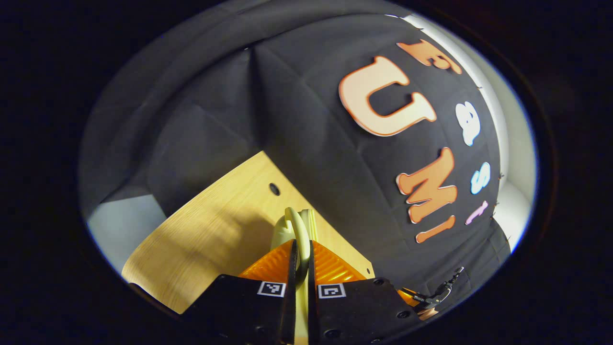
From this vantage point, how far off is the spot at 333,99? Approximately 48.7 cm.
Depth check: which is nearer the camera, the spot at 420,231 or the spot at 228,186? The spot at 228,186.
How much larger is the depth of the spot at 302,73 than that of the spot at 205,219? Approximately 18.3 cm.
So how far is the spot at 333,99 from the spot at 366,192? Approximately 45.6 cm.
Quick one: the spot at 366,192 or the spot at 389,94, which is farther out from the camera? The spot at 366,192.
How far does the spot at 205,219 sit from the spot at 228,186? Approximately 13.8 cm.
